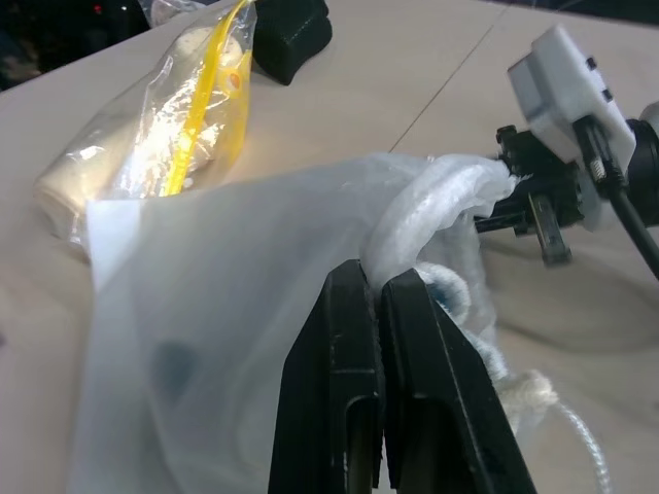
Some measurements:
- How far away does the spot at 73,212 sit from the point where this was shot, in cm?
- 23.4 centimetres.
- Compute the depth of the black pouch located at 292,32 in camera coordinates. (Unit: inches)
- 15.4 inches.
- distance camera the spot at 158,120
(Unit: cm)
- 25.9 centimetres.
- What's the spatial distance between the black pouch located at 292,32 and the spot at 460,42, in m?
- 0.213 metres.
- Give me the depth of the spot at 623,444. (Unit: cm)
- 17.9 centimetres.
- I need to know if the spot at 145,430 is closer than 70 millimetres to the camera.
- No.
